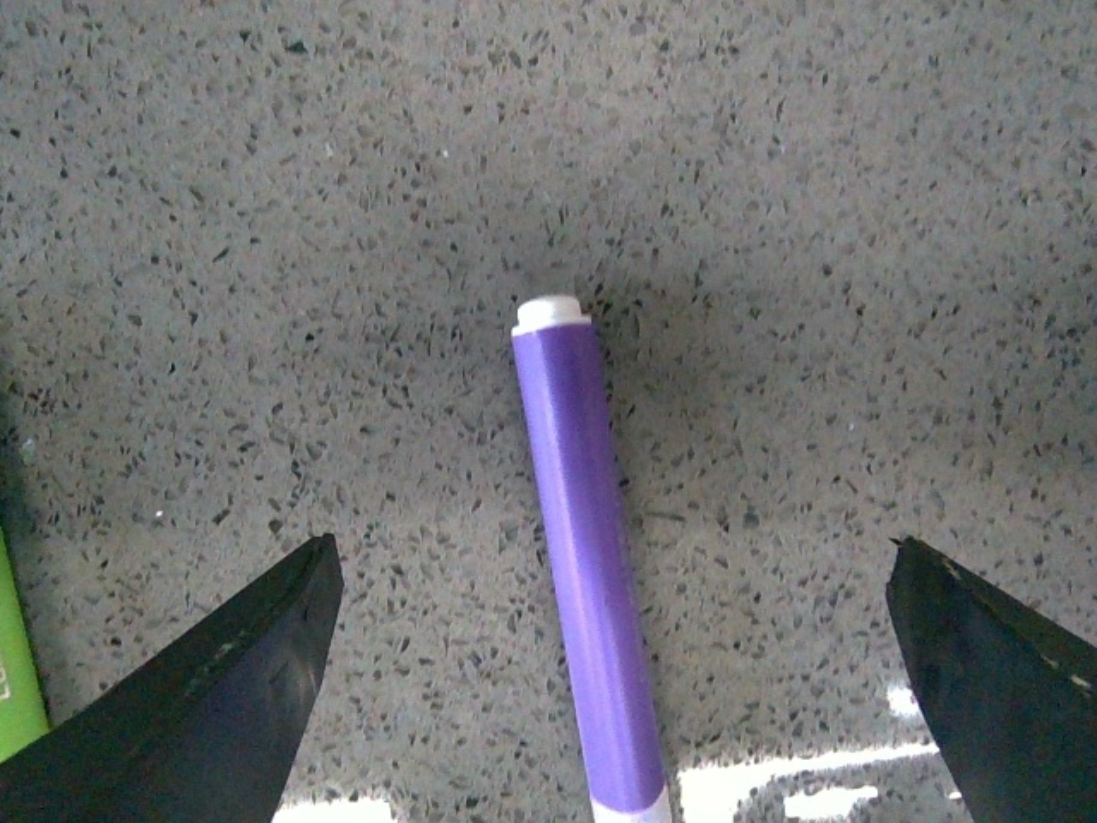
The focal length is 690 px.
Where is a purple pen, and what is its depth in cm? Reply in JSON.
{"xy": [557, 359], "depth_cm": 12.6}
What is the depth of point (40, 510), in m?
0.138
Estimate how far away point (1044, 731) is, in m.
0.072
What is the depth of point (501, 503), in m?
0.139
